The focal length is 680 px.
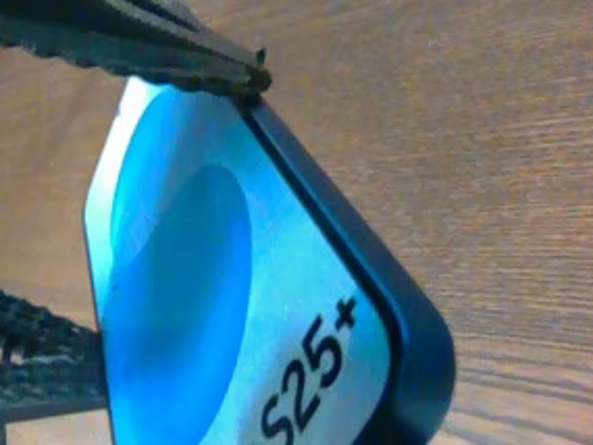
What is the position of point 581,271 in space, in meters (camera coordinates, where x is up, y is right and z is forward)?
(-0.015, 0.085, 0.223)

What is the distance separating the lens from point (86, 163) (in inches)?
16.71

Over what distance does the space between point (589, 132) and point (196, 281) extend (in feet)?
0.518

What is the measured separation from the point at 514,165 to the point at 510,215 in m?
0.017

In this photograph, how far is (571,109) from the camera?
0.763 feet

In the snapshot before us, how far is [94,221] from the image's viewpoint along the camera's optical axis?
18.3 cm

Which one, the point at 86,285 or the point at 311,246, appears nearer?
the point at 311,246

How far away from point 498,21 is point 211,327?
189 mm

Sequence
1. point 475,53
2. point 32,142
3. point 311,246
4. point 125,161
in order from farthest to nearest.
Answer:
point 32,142
point 475,53
point 125,161
point 311,246

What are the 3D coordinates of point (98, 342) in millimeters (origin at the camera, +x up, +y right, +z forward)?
(-29, -48, 158)

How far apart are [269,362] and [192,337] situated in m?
0.026

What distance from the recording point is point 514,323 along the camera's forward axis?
234 mm

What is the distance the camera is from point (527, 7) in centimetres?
24.7

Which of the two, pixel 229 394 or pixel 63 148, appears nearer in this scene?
pixel 229 394

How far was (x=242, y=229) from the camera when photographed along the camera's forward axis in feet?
0.354

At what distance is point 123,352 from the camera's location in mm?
140

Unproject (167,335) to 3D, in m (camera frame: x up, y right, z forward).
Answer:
(-0.021, -0.024, 0.124)

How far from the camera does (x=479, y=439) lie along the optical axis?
23.5 cm

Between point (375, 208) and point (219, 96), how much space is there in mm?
153

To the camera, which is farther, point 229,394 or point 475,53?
point 475,53

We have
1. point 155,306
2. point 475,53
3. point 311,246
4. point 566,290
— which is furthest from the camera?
point 475,53

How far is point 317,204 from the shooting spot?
9.3 cm

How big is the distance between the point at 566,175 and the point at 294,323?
0.166 metres
